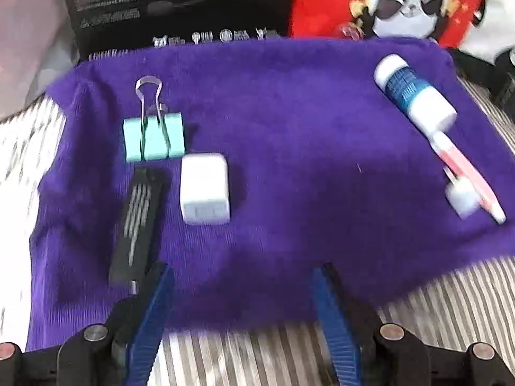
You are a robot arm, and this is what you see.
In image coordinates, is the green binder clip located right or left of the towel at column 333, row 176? left
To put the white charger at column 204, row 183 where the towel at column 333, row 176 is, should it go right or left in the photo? right
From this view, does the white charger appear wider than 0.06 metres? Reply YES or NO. NO
